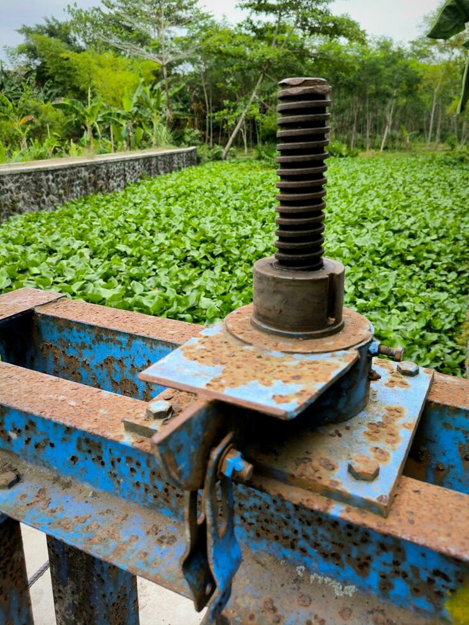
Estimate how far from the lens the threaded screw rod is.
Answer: 65.1cm.
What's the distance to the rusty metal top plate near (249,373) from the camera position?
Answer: 55.9cm.
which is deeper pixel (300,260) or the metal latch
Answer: Pixel (300,260).
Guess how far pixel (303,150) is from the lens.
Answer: 65.0cm.
